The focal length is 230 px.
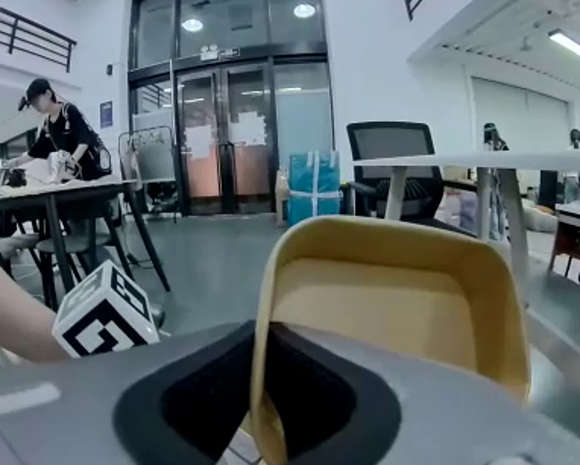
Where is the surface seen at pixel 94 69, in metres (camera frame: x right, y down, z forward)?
(-3.444, -2.901, 2.655)

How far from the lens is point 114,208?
1087 mm

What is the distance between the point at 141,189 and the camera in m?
3.494

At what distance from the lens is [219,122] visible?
324.9 cm

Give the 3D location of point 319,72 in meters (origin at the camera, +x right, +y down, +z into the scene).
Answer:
(0.505, -2.427, 3.053)

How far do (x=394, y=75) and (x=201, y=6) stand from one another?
11.123ft

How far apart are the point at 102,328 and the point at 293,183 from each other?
7.403 feet

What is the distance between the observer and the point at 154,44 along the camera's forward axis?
287.3 cm

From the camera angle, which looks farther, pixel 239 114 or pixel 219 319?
pixel 239 114

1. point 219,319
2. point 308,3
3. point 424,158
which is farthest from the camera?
point 308,3

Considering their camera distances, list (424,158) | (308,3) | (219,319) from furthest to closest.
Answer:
(308,3) > (219,319) > (424,158)

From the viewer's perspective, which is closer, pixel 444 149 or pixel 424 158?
pixel 424 158

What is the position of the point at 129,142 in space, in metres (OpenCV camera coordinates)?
(-2.573, -1.442, 3.018)

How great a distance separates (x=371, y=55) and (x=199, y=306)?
12.039ft

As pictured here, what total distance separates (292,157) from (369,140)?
1204 millimetres

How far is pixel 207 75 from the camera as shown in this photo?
3.024m

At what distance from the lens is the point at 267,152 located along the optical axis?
11.070 feet

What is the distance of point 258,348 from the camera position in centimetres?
7.9

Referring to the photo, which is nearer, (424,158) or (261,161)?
(424,158)

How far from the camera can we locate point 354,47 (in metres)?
2.659

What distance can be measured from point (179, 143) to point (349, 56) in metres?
2.944

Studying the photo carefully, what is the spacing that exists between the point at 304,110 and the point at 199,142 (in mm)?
1739

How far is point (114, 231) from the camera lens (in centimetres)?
106.2
